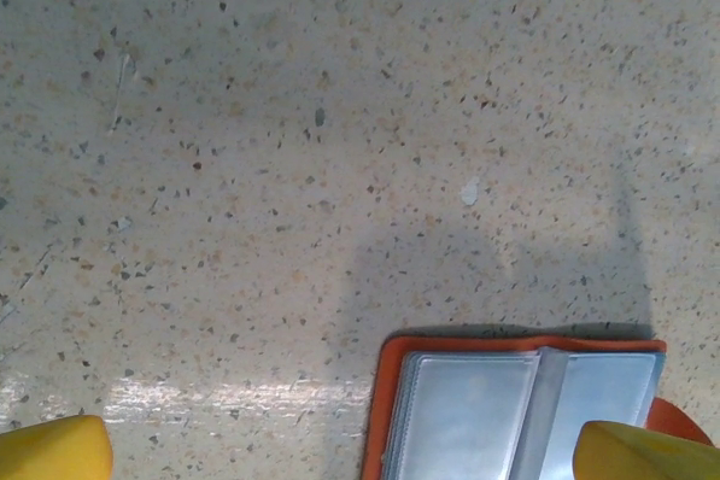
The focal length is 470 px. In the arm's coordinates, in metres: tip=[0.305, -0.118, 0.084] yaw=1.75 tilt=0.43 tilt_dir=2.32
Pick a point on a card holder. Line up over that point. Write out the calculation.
Card holder: at (509, 446)
Going straight down, the gripper lands at: (263, 322)
Offset right in the picture ≈ 0.098 m
Offset up in the picture ≈ -0.063 m
Picture right, in the arm's axes = (cos(yaw), sin(yaw)) = (cos(1.75), sin(1.75)) = (-0.178, 0.984)
Picture up, in the arm's axes = (-sin(yaw), cos(yaw)) = (-0.984, -0.178)
Move = offset right × picture right + offset up × picture up = 0.098 × (-0.178, 0.984) + (-0.063) × (-0.984, -0.178) = (0.045, 0.108) m
Goal = tip + move = (0.305, -0.118) + (0.045, 0.108) = (0.350, -0.010) m
Distance to move = √(0.045² + 0.108²) = 0.117 m
Lined up before the move (within 0.02 m)? 0.117 ≥ 0.02, so no
